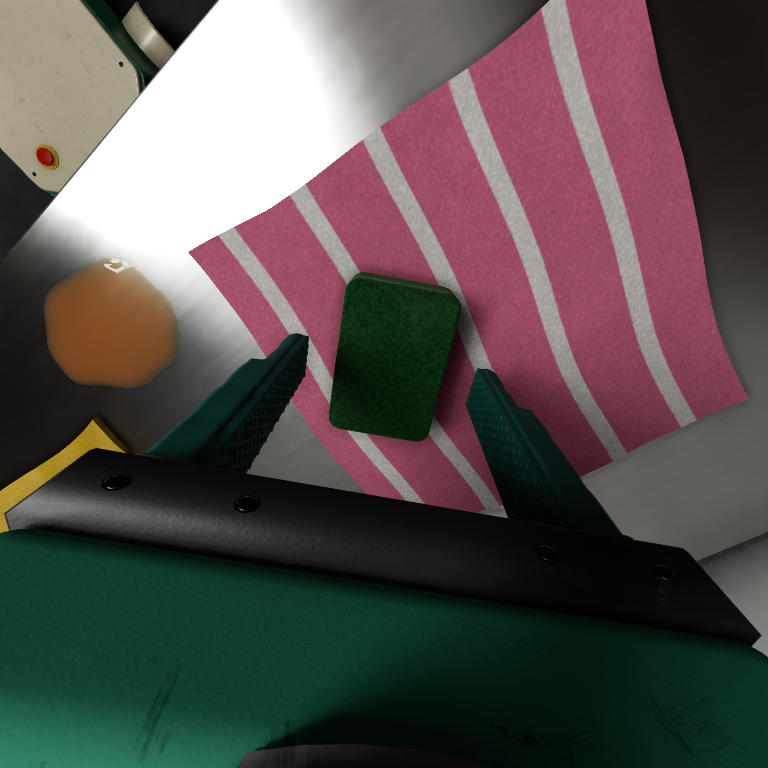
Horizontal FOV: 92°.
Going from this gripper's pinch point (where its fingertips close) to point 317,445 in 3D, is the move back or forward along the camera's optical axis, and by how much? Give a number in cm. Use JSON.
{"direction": "forward", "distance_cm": 7.3}

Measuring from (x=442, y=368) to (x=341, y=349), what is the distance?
0.196ft

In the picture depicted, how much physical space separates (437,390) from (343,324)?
0.223 feet

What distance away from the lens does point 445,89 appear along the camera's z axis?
190 mm

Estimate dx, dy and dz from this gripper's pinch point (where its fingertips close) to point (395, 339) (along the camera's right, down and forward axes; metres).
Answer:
(0.003, -0.018, 0.003)

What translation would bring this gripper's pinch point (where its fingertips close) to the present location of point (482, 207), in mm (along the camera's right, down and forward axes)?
(53, -94, 4)

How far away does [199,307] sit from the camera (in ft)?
0.792

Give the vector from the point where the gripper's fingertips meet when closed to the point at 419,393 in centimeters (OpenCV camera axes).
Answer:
(1.8, 1.3, 1.7)

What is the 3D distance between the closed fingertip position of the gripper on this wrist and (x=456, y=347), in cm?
6.1

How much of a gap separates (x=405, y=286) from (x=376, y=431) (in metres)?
0.091

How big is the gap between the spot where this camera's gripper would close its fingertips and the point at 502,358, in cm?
8.6

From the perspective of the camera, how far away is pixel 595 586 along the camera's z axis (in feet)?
0.221

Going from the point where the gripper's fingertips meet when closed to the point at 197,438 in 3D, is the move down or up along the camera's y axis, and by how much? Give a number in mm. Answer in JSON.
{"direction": "down", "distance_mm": 22}

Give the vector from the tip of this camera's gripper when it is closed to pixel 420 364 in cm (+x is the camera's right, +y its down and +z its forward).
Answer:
(1.8, -0.4, 0.9)

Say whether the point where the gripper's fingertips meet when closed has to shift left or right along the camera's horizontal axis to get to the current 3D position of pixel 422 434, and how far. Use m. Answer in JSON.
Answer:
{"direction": "right", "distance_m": 0.021}

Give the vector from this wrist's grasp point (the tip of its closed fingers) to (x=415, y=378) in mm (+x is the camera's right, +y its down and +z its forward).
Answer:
(15, 4, 13)

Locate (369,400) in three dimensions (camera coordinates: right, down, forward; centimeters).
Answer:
(-0.9, 1.0, 22.8)

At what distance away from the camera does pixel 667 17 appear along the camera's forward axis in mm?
178

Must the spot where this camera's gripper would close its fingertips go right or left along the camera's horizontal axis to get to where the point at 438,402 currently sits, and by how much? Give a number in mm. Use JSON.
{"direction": "right", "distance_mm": 35}

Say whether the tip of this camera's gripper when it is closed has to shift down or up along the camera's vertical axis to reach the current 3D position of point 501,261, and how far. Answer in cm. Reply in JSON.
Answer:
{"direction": "up", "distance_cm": 6.7}
